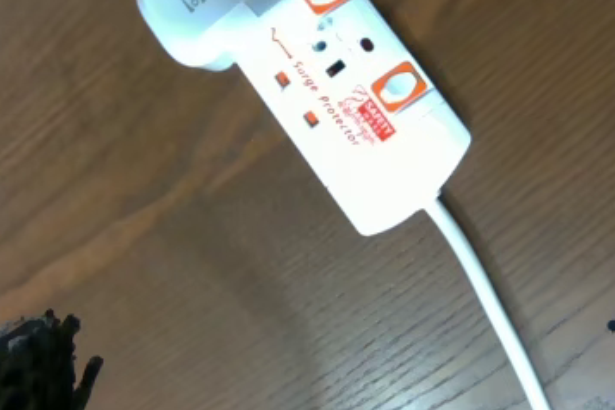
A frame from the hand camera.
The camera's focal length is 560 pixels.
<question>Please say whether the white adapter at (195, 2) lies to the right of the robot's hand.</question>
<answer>No.</answer>
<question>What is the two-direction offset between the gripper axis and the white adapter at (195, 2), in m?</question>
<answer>Left by 0.055m and up by 0.030m.</answer>
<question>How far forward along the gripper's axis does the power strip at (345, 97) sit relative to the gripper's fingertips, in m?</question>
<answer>~0.163m.</answer>
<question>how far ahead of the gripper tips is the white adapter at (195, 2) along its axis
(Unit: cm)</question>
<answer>~15.6cm.</answer>
